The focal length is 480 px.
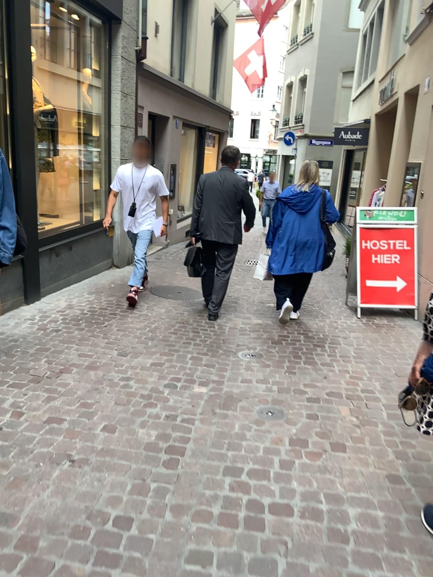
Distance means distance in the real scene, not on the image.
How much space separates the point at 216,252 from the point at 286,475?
106 inches

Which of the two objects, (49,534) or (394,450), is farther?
(394,450)

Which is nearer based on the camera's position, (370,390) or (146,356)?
(370,390)

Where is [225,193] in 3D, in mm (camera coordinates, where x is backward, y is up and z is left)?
(-4523, 830, -93)

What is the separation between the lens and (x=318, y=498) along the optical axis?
2115 mm

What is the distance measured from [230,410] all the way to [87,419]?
83 centimetres

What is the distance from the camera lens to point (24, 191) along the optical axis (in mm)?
3184

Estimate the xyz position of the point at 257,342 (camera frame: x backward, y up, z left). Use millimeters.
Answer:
(-4141, -520, -357)

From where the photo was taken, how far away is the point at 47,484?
2062mm

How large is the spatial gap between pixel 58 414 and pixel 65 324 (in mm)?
1586

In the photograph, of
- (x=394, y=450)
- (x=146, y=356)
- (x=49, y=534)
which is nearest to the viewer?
(x=49, y=534)

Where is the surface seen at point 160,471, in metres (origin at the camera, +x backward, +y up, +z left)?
(-2.24, -0.88, 0.26)

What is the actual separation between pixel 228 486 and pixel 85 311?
278cm

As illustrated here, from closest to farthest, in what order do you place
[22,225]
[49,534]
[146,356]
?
[49,534] < [22,225] < [146,356]

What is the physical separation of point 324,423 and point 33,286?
299 centimetres

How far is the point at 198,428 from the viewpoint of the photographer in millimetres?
2654

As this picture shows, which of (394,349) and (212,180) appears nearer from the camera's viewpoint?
(394,349)

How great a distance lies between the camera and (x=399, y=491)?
2197 mm

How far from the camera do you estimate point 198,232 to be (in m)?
4.69

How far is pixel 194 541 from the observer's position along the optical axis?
1.82m

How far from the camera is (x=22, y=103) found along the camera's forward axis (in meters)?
3.91

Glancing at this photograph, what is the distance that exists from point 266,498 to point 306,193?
3.01 metres

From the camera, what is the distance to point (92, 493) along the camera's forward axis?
6.68ft
